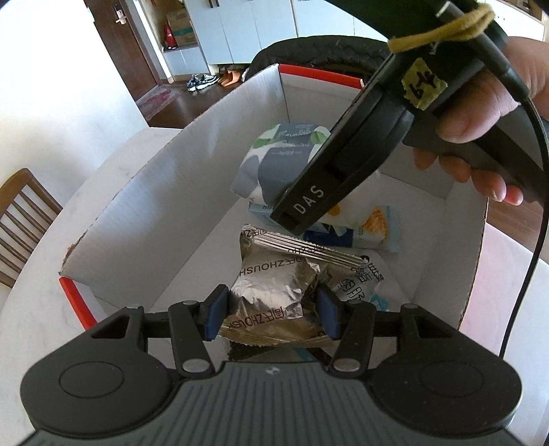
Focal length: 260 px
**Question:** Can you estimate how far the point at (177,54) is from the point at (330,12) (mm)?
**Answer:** I get 1678 mm.

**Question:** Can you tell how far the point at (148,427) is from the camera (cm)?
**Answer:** 3.5 cm from the camera.

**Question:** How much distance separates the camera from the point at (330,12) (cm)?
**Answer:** Close to 117.2 cm.

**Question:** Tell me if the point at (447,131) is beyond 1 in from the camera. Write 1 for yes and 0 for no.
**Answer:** 1

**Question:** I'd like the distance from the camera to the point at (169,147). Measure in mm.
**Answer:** Depth: 183 mm.

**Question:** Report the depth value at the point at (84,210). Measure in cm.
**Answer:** About 33.9 cm.

